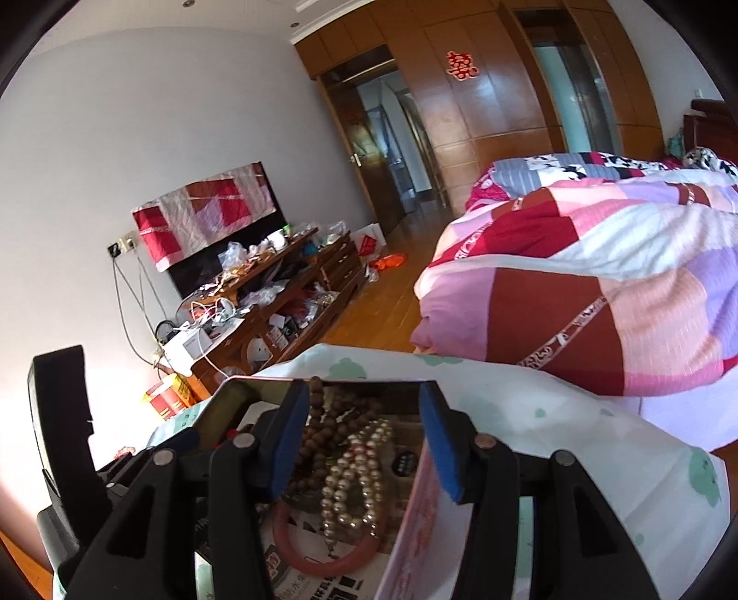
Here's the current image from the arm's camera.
point (359, 453) depth value (mm) ... 143
point (373, 255) depth value (mm) ... 2490
camera range to point (127, 379) (mm) ... 1022
true distance point (558, 391) to point (302, 163) (mm) ... 2463
point (127, 379) → point (373, 255) length (mm) ... 2121
point (302, 163) or point (584, 288) in front ... point (584, 288)
direct distance point (141, 425)–point (359, 453) (mm) ... 1525
